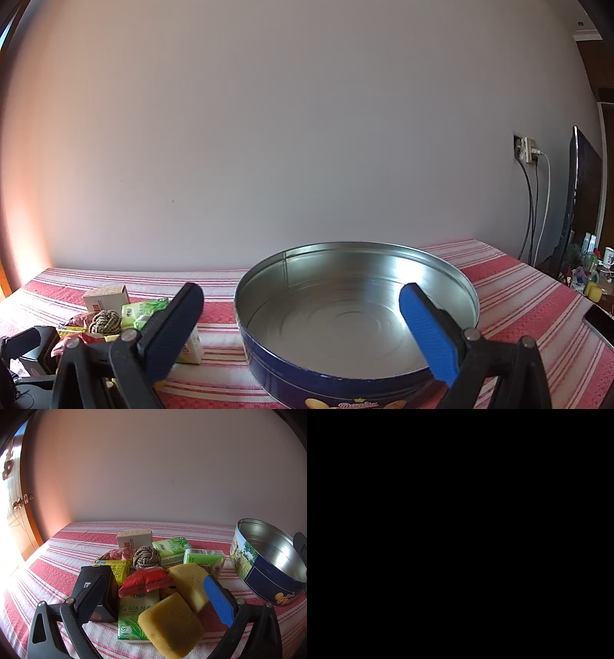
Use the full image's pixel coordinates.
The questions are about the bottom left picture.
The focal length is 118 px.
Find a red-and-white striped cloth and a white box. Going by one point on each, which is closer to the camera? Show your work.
Red-and-white striped cloth: at (57, 563), depth: about 22.6 cm
White box: at (134, 538), depth: about 25.3 cm
Compare the depths: 22.6 < 25.3
Answer: red-and-white striped cloth
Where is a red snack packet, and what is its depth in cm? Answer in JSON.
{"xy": [148, 580], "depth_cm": 12.0}
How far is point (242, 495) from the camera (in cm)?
29.8
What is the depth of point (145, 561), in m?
0.191
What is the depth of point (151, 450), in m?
0.285
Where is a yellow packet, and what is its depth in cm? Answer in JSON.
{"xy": [120, 569], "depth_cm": 18.6}
